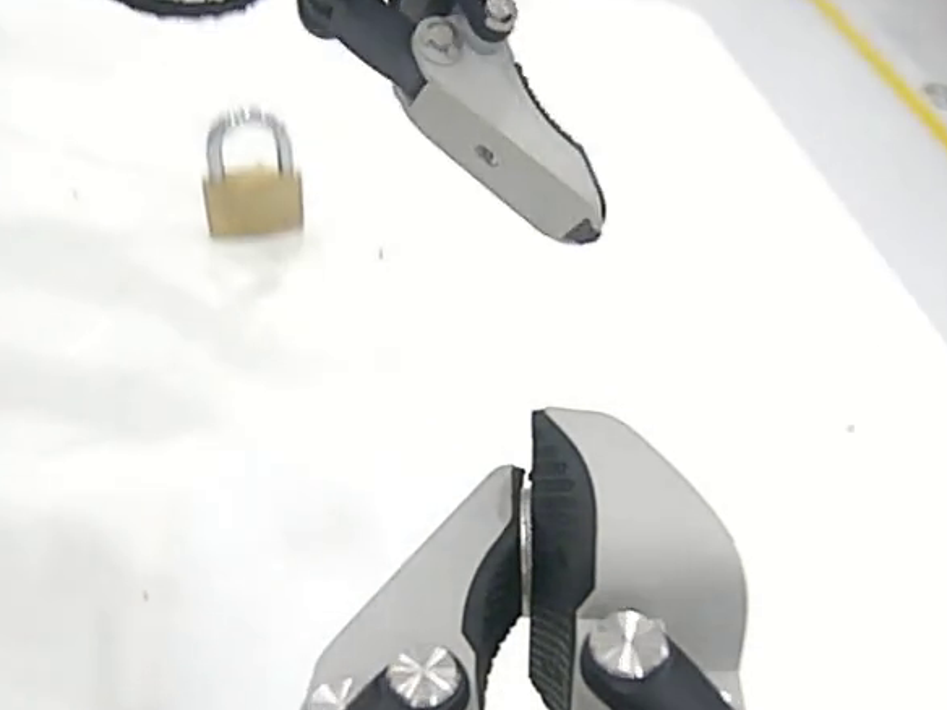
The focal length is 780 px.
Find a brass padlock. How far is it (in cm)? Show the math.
Position in the image: (244, 201)
Opposite edges: (208, 175), (293, 170)
Span in pixels = √((293 − 208)² + (175 − 170)²) = 85 px
Actual span ≈ 4.0 cm
Depth = focal length × actual span ÷ span in pixels = 780 × 4.0 ÷ 85 = 36.7 cm
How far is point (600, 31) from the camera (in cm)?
55.8
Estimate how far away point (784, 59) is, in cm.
231.0
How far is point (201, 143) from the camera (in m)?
0.414
